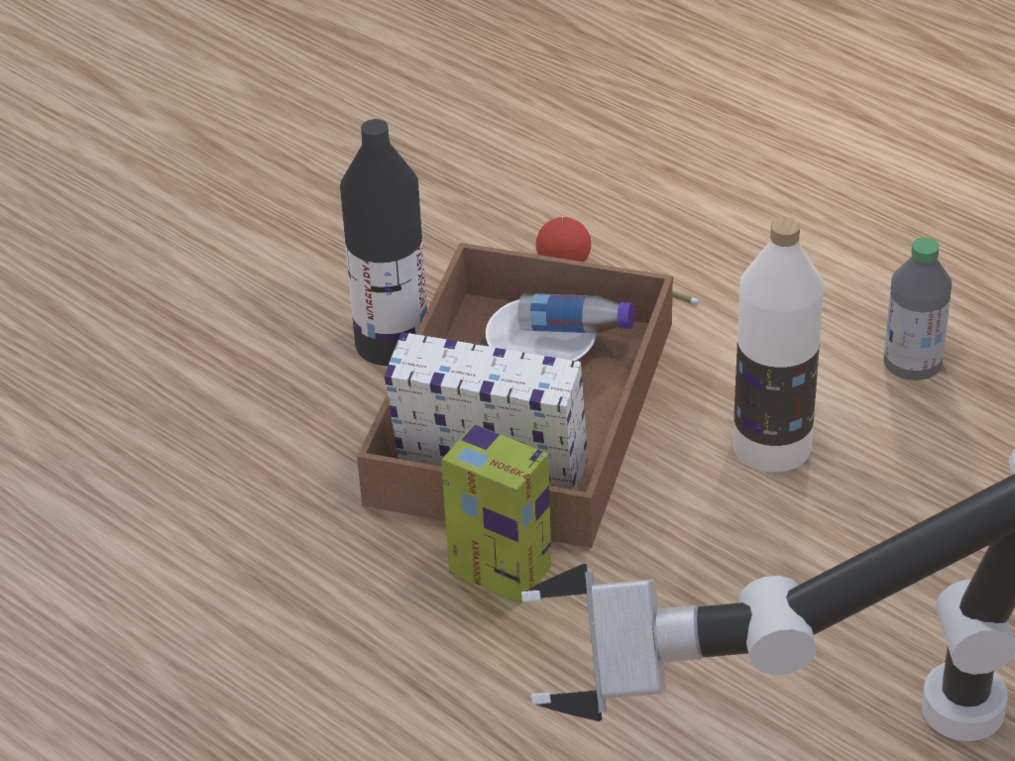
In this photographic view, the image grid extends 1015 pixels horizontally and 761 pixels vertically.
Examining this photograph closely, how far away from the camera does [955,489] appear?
8.524ft

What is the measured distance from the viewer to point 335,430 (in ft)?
8.855

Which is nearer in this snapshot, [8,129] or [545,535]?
[545,535]

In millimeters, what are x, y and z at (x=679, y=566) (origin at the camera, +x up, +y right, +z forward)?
(-197, 183, 2525)

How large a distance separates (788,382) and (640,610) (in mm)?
436

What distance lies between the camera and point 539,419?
8.192 feet

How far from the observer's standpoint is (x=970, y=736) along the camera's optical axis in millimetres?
2328

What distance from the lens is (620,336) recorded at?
2802mm

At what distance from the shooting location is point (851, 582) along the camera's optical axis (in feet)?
7.089

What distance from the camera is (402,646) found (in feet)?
8.043

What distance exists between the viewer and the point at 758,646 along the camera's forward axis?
215.9 cm

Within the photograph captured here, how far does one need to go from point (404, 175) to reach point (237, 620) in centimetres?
52.8

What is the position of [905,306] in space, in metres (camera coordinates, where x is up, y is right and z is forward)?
(0.083, 0.447, 2.669)

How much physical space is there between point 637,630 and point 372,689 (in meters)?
0.342

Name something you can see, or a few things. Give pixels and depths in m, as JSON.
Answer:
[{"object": "box", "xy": [497, 512], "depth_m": 2.419}]

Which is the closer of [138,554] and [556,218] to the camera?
[138,554]

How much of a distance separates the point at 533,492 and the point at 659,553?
0.639 feet

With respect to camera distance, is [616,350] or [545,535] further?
[616,350]
